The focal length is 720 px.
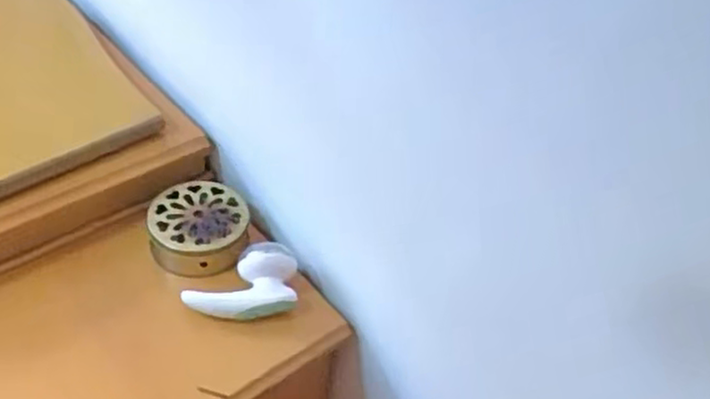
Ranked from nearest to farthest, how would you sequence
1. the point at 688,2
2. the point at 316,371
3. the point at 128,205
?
the point at 688,2
the point at 128,205
the point at 316,371

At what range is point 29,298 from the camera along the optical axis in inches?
38.46

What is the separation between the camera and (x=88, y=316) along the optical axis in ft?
3.253

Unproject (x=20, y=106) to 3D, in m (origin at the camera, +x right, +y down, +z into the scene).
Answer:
(-0.619, -0.171, 1.321)

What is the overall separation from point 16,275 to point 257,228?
0.341 metres

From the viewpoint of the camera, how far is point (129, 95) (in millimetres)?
1225

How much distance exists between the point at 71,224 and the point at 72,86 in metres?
0.359

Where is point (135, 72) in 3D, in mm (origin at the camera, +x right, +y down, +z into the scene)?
(-371, -215, 1208)

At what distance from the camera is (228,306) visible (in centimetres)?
94.3

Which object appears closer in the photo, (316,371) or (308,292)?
(308,292)

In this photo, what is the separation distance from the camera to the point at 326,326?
3.189ft

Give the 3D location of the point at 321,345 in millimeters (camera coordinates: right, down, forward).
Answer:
(-44, 194, 948)

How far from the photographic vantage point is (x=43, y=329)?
0.950 meters

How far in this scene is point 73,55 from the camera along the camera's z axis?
1.244 metres

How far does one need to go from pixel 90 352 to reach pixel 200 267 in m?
0.179

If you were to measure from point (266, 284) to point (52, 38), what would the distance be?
640 mm

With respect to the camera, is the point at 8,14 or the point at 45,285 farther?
the point at 8,14

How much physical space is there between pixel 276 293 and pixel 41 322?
31.8cm

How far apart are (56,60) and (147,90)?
7.92 inches

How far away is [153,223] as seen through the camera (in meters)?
1.009

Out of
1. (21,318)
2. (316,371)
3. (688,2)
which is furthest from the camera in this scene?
(316,371)

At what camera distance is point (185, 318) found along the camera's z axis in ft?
3.219

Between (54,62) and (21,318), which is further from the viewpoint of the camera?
(54,62)
